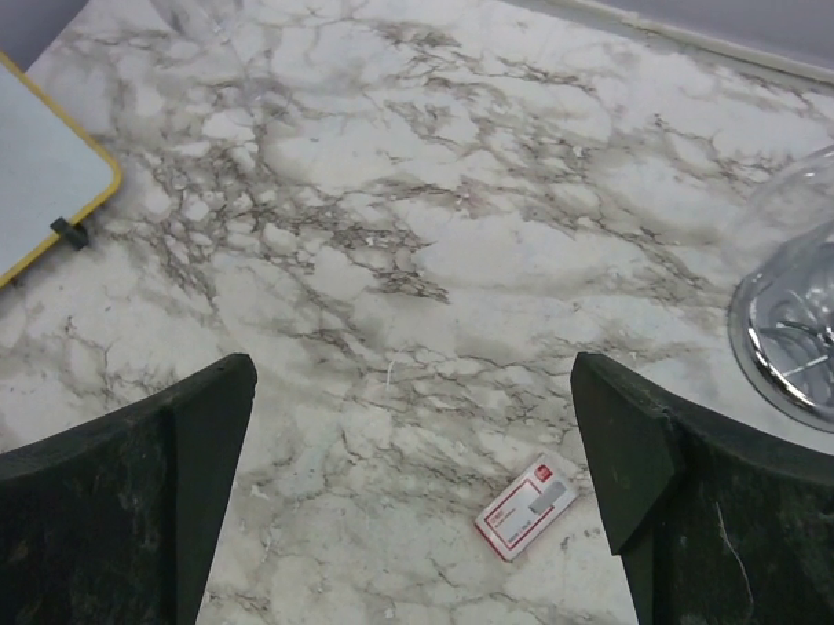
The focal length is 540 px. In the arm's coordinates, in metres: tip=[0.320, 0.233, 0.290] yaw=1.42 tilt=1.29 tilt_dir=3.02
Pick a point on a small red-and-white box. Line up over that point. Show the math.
Small red-and-white box: pixel (540, 494)
Going straight down, the gripper lands at: (462, 467)
Gap right in the picture: about 0.055 m
Gap up in the picture: about -0.021 m
Picture right, in the arm's axes = (cos(yaw), sin(yaw)) = (cos(1.42), sin(1.42)) = (0.150, 0.989)
Picture up, in the arm's axes = (-sin(yaw), cos(yaw)) = (-0.989, 0.150)
Move = gap right * picture right + gap up * picture up = 0.055 * (0.150, 0.989) + (-0.021) * (-0.989, 0.150) = (0.029, 0.051) m
Goal = tip + move = (0.320, 0.233) + (0.029, 0.051) = (0.349, 0.284) m
Length of the move = sqrt(0.029^2 + 0.051^2) = 0.059 m
Lined up to begin with (within 0.02 m)? 0.059 >= 0.02, so no
